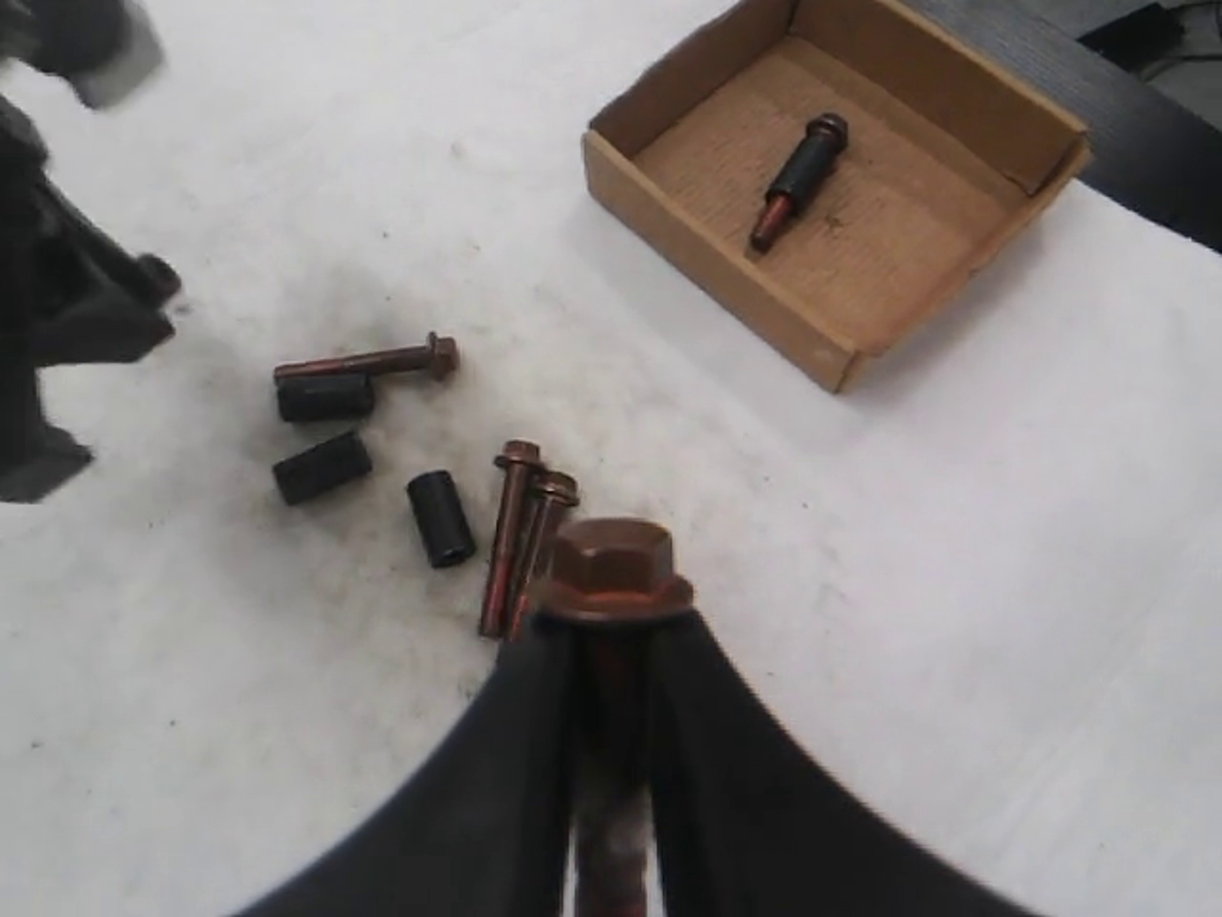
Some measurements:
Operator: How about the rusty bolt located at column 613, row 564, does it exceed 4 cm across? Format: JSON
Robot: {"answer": false}
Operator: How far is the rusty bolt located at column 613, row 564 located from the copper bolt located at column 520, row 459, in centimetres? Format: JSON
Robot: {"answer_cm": 25.4}
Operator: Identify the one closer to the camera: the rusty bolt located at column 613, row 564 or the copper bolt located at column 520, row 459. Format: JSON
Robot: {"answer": "rusty bolt"}
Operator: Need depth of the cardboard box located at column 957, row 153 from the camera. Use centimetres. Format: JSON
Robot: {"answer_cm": 44.3}
